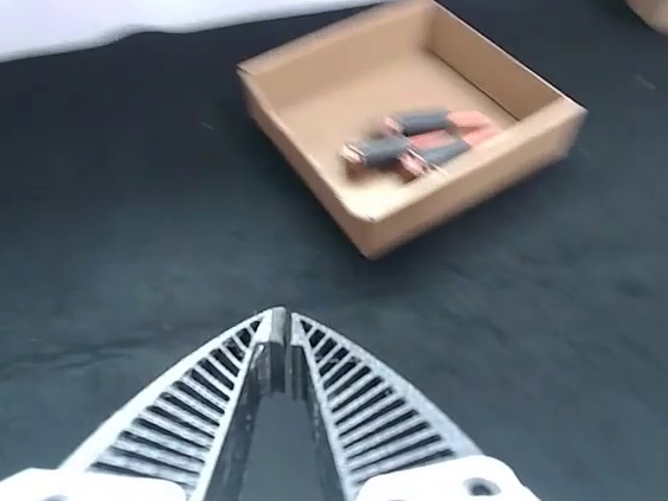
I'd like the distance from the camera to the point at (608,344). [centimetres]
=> 26.2cm
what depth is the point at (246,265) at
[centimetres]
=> 31.7cm
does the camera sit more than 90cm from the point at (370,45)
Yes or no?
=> no
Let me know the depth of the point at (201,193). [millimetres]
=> 355mm
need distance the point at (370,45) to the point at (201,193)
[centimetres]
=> 16.5cm
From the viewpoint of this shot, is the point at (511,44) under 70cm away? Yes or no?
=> yes
